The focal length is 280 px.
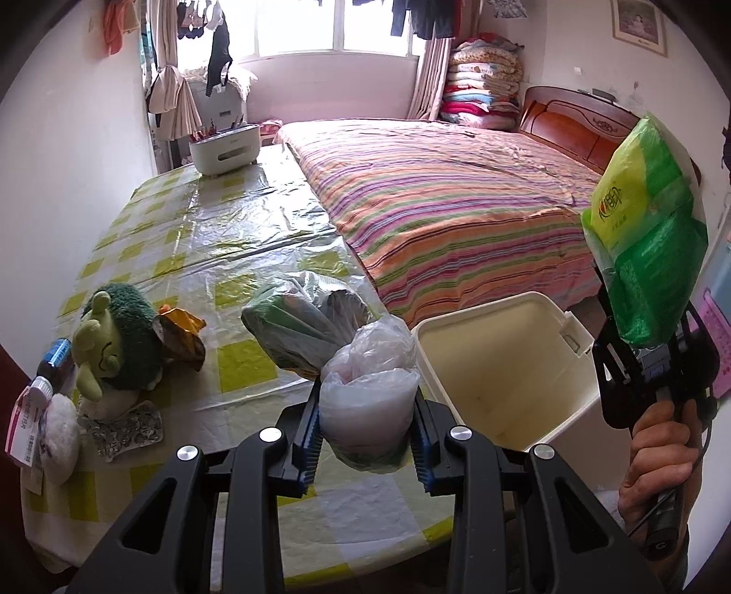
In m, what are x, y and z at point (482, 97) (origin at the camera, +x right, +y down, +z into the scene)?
(1.037, -1.888, 1.789)

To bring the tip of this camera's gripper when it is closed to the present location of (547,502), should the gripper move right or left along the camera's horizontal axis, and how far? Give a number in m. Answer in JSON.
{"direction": "right", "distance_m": 0.042}

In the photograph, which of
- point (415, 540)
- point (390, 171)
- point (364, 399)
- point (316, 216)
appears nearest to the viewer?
point (364, 399)

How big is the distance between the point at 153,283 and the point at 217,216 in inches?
7.78

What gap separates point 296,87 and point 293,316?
9.352 ft

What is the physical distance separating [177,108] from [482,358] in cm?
198.4

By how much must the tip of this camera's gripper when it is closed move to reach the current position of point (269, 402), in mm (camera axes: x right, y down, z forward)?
(-82, 44, 91)

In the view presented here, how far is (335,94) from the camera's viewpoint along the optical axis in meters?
2.13

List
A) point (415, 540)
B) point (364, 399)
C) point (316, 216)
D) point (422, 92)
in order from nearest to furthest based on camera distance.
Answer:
point (364, 399) → point (415, 540) → point (316, 216) → point (422, 92)

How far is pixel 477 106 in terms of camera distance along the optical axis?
1.87 metres

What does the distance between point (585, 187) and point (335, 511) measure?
141.2 cm

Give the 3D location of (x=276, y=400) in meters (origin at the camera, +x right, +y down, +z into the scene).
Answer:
(-0.076, 0.077, 0.223)

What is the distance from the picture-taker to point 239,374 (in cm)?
23.9

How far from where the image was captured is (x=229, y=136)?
583 mm

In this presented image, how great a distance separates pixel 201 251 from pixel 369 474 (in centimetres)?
39.2

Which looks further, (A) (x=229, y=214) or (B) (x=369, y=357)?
(A) (x=229, y=214)

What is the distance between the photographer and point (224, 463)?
0.214 feet

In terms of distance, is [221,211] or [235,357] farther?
[221,211]

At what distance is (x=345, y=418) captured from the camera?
0.08m

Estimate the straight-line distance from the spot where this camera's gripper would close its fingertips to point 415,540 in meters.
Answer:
0.13

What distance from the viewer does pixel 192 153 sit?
0.59m

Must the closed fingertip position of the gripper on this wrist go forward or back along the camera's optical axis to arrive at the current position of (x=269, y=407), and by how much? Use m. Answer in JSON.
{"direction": "forward", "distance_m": 0.088}

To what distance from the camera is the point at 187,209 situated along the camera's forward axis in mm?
502

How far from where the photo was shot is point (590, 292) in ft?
2.74

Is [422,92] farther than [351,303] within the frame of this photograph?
Yes

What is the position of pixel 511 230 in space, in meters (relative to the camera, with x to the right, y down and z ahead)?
(0.284, -0.155, 0.481)

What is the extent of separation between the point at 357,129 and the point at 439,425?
4.225 ft
